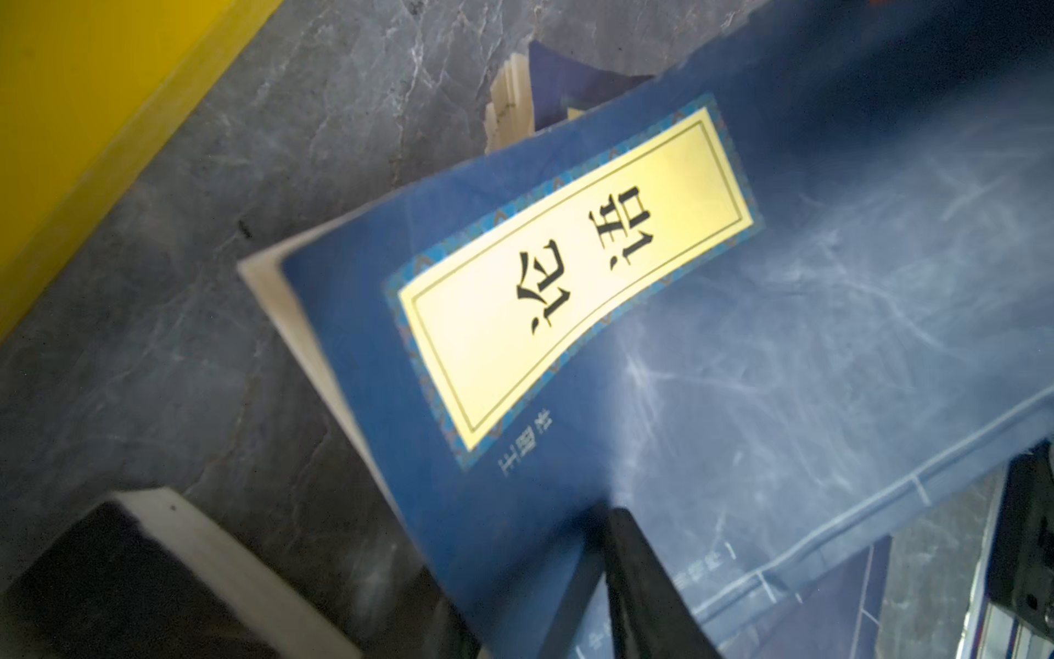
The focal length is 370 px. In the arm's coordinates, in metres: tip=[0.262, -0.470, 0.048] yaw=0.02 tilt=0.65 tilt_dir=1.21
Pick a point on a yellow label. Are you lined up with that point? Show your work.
Yellow label: pixel (499, 307)
Where the gripper would land, going straight down: (531, 539)
Offset right in the image ≈ -0.012 m
Offset up in the image ≈ 0.052 m
Image right, in the arm's axes = (cos(yaw), sin(yaw)) = (cos(0.02), sin(0.02)) = (1.000, 0.020)
Image up, in the arm's axes = (-sin(yaw), cos(yaw)) = (-0.020, 1.000)
Move = offset right × image right + offset up × image up = -0.012 × (1.000, 0.020) + 0.052 × (-0.020, 1.000) = (-0.013, 0.052) m
New position = tip + move = (0.262, -0.470) + (-0.013, 0.052) = (0.249, -0.418) m
Distance to move = √((-0.013)² + 0.052²) = 0.054 m
Lined up (within 0.02 m)? 0.054 ≥ 0.02, so no
